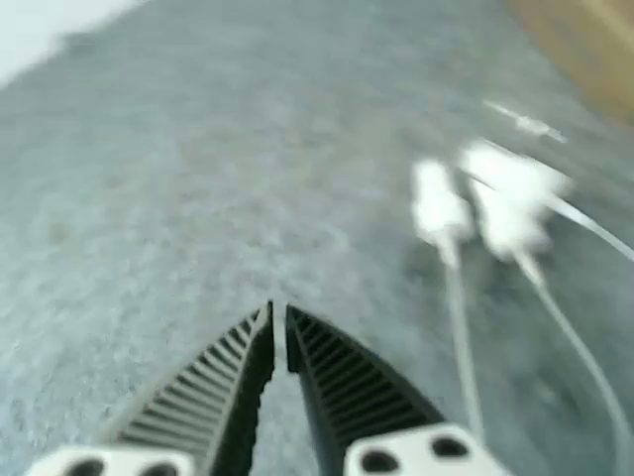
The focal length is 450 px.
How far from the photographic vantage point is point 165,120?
332 mm

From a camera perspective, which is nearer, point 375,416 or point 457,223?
point 375,416

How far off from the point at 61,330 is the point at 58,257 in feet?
0.18

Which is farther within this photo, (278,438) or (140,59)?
(140,59)

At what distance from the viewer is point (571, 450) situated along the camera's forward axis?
0.591ft

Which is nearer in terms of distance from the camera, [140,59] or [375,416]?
[375,416]

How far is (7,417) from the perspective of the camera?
0.29 metres

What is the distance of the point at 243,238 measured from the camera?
270mm

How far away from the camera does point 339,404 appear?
0.09 metres

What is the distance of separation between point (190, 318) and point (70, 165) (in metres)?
0.18

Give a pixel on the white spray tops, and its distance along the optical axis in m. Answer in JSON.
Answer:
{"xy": [438, 203], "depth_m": 0.216}

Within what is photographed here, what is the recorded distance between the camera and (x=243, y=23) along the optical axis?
33.9 cm

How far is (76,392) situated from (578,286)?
0.942 feet

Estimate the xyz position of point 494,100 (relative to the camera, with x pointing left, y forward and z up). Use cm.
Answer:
(-9.6, 24.0, 7.5)

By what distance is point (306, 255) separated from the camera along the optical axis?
250 millimetres

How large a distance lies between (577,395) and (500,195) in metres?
0.09

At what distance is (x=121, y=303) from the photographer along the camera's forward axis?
11.41 inches

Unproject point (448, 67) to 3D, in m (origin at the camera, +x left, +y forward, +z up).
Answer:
(-0.076, 0.258, 0.099)
